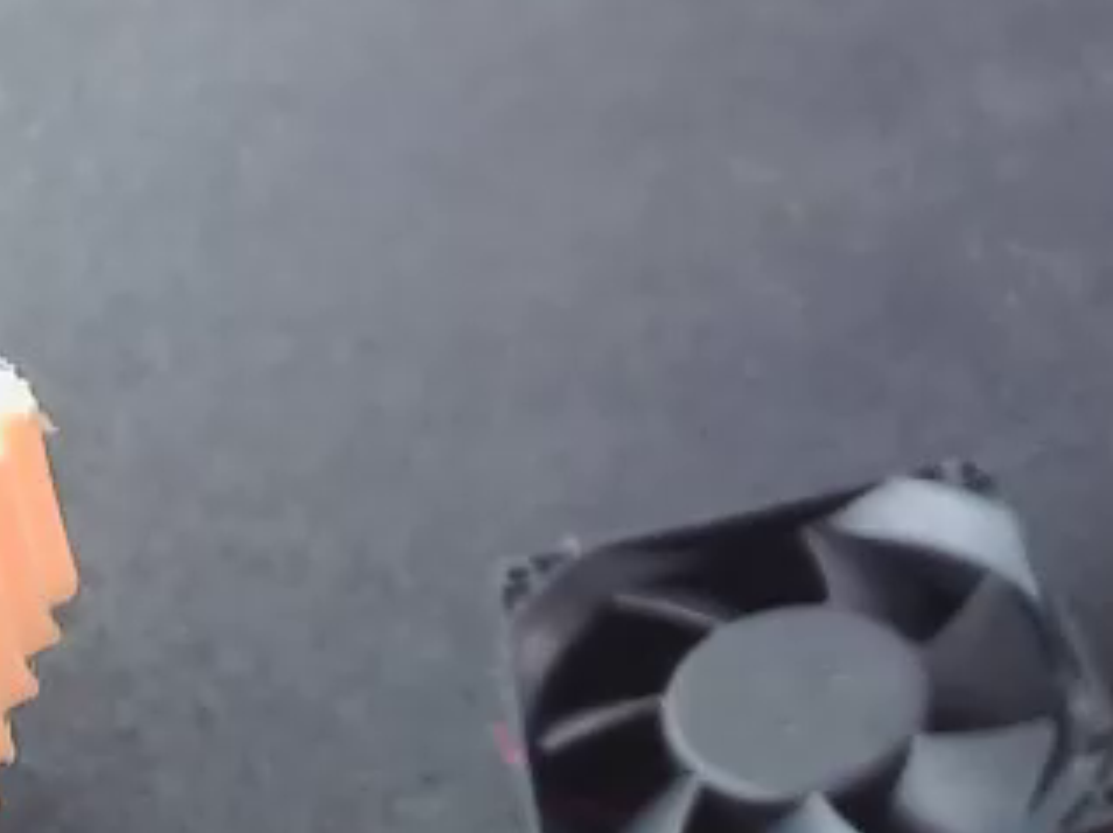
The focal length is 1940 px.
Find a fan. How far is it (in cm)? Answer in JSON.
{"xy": [806, 705], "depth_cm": 30.1}
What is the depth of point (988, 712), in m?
0.299
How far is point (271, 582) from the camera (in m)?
0.386
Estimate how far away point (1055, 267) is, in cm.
44.9
